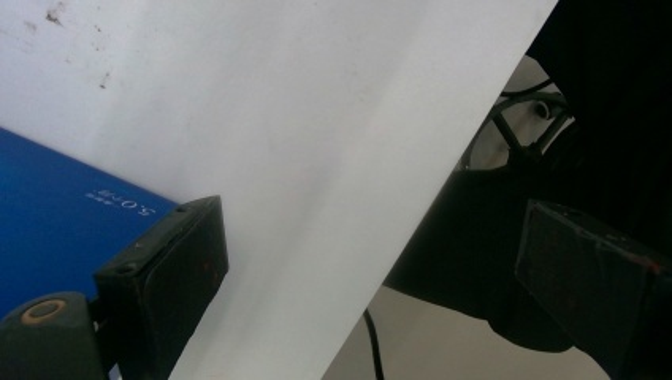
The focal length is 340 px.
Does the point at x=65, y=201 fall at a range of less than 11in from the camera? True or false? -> True
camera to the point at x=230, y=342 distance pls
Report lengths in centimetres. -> Around 26.1cm
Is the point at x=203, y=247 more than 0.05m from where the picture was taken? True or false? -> True
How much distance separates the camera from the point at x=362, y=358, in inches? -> Around 41.7in
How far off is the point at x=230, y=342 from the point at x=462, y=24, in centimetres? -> Around 27.4cm
